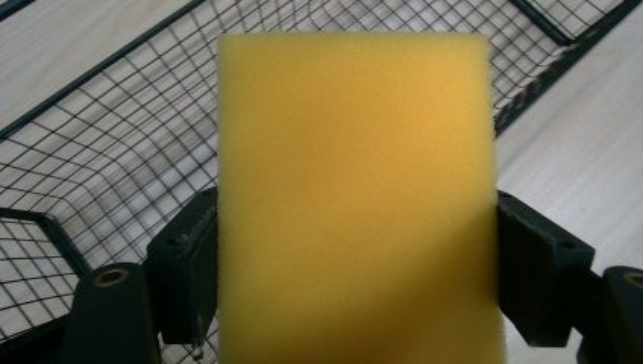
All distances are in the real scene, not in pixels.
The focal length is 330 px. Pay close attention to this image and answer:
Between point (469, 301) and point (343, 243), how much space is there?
3.2cm

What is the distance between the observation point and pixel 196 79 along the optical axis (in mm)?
233

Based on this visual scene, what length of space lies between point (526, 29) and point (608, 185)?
5.08 inches

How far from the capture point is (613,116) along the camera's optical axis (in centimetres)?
23.7

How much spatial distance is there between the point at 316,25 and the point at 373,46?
0.628 feet

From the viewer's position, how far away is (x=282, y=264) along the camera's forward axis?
0.073 m

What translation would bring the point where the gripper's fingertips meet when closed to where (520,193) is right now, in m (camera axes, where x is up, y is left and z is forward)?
(-0.002, -0.127, 0.111)

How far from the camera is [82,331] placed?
0.050 meters

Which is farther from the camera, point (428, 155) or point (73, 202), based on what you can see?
point (73, 202)

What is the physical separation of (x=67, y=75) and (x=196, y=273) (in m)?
0.244

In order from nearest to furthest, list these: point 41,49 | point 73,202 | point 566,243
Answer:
point 566,243, point 73,202, point 41,49

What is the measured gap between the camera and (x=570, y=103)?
0.238 m

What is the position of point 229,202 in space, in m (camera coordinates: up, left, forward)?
(-0.005, 0.020, 0.074)

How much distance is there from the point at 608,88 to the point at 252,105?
289 millimetres

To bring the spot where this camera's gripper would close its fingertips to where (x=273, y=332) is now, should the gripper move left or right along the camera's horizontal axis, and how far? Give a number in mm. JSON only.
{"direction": "left", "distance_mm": 21}

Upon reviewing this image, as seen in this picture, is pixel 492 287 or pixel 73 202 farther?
pixel 73 202

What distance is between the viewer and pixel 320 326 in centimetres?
7.2

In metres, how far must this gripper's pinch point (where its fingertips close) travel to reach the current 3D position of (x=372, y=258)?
0.041

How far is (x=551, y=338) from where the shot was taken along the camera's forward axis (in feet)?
0.219

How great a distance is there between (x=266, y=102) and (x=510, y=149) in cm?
21.4

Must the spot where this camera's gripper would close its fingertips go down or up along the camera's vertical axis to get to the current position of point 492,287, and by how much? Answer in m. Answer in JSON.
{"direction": "down", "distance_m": 0.018}

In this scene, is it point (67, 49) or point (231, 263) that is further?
point (67, 49)

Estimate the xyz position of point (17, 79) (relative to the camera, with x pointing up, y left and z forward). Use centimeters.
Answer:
(7.1, 21.2, 22.9)

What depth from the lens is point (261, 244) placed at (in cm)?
7.3

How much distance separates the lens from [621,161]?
23.0 cm

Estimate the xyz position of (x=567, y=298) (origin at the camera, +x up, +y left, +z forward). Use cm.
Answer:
(-2.3, -4.9, 6.4)

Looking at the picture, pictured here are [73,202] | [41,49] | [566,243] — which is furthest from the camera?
[41,49]
